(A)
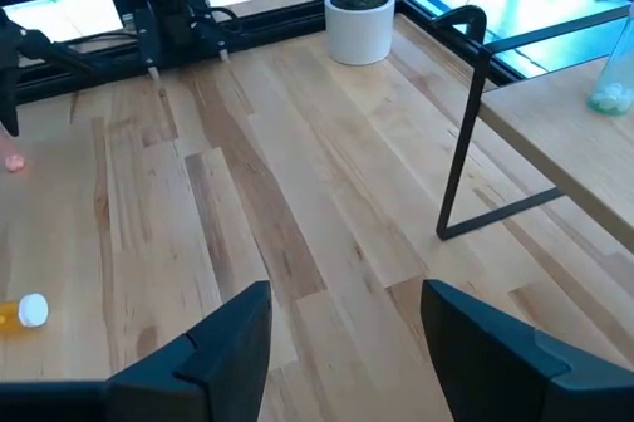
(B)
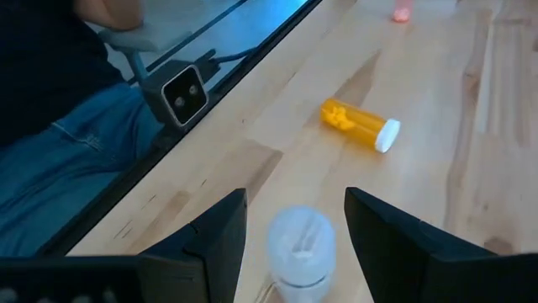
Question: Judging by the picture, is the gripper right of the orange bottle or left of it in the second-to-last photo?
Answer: Right.

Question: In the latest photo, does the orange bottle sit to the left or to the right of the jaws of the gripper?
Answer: Right.

